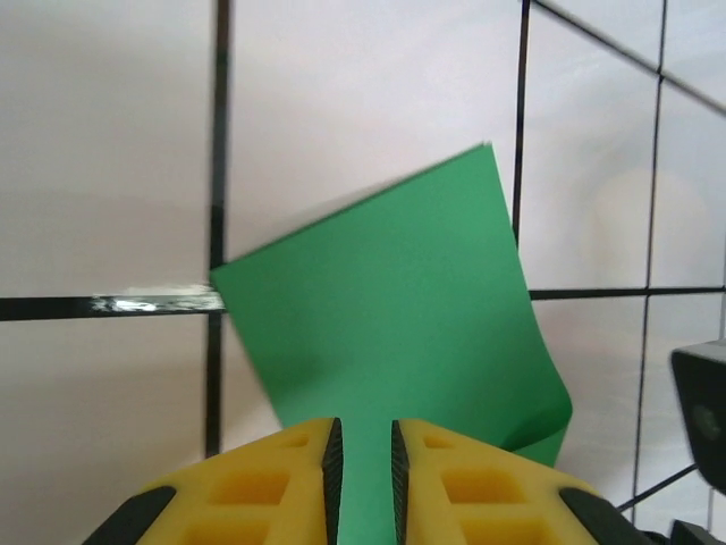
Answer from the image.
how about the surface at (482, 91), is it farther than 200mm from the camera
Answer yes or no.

No

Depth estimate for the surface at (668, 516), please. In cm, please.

24cm

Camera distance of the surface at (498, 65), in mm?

142mm

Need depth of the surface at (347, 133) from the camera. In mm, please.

112mm

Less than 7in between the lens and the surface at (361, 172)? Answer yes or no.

Yes

